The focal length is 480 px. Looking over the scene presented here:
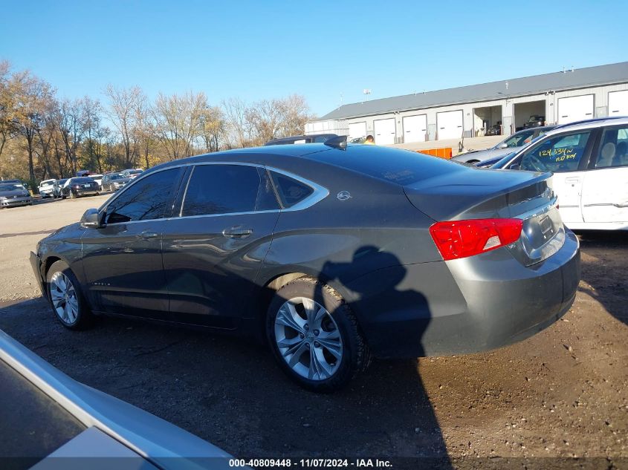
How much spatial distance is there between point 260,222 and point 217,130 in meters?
55.3

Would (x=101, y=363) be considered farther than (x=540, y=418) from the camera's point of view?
Yes

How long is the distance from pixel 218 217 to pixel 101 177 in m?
38.7

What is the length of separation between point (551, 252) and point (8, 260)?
10.1 m

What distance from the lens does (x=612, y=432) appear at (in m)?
2.70

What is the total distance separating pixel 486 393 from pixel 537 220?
3.94 feet

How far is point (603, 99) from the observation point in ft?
133

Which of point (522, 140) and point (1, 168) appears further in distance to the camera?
point (1, 168)

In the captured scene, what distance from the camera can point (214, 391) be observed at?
11.5 feet

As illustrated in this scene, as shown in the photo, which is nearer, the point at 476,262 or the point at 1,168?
the point at 476,262

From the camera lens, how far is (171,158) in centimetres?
5681

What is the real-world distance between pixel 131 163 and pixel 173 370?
208 ft

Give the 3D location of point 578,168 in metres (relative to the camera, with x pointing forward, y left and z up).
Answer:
(6.59, -3.61, 0.90)

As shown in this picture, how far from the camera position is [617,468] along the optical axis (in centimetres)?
240

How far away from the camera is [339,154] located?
12.3 ft

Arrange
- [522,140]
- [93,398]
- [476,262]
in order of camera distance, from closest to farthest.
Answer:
1. [93,398]
2. [476,262]
3. [522,140]

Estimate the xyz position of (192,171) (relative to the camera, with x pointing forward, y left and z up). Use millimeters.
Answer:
(4078, 1029, 533)

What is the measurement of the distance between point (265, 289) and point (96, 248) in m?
2.06

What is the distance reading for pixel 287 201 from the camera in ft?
11.2

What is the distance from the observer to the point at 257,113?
5634cm

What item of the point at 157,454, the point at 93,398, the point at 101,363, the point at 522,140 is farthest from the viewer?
the point at 522,140

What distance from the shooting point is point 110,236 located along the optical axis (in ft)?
14.6

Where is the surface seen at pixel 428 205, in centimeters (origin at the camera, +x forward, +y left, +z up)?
(293, -69, 18)
